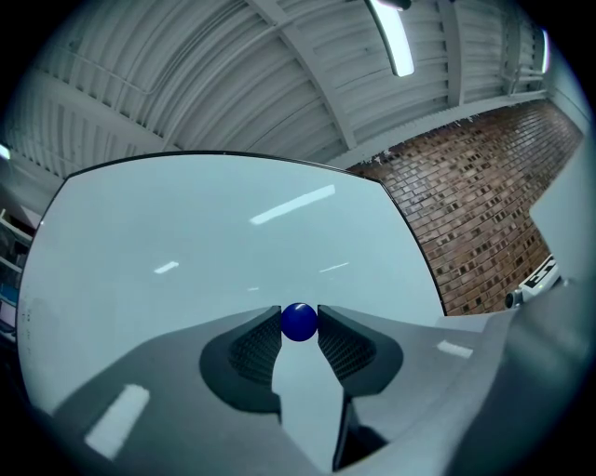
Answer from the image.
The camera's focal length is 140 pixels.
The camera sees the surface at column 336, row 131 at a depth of 1.32 metres.
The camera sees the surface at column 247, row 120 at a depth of 1.06 metres.
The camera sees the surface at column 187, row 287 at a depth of 0.14 metres.
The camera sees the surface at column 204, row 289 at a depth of 0.15 metres.
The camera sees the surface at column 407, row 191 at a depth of 0.92 metres.
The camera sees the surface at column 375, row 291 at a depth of 0.23 metres.
